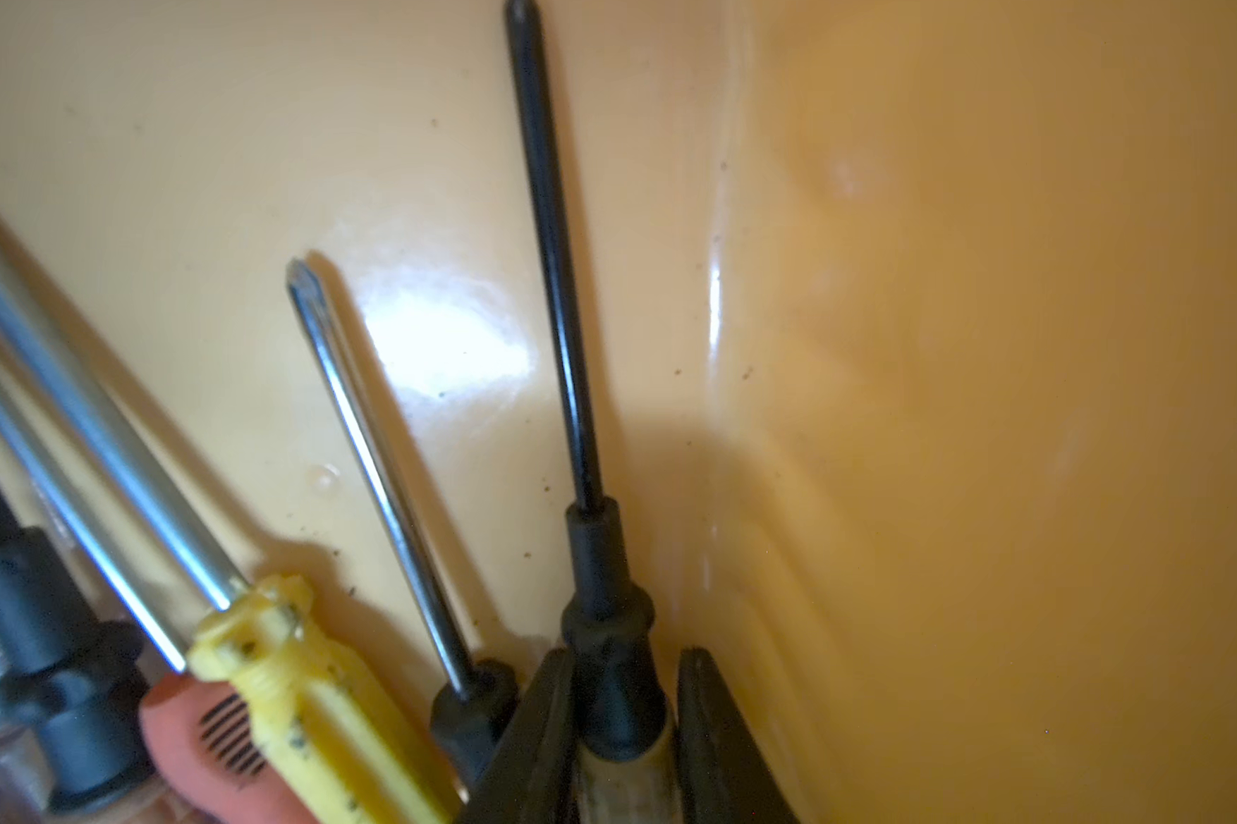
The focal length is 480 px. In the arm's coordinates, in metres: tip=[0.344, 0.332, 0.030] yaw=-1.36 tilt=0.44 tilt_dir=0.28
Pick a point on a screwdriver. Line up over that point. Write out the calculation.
Screwdriver: at (625, 758)
Spot straight below the gripper: (614, 673)
Offset right in the picture ≈ 0.003 m
Offset up in the picture ≈ -0.003 m
Picture right, in the arm's axes = (cos(yaw), sin(yaw)) = (cos(-1.36), sin(-1.36)) = (0.209, -0.978)
Picture up, in the arm's axes = (-sin(yaw), cos(yaw)) = (0.978, 0.209)
Move = offset right × picture right + offset up × picture up = 0.003 × (0.209, -0.978) + (-0.003) × (0.978, 0.209) = (-0.002, -0.004) m
Goal = tip + move = (0.344, 0.332) + (-0.002, -0.004) = (0.342, 0.328) m
Distance to move = √((-0.002)² + (-0.004)²) = 0.004 m
Lined up before the move (within 0.02 m)? 0.004 < 0.02, so yes
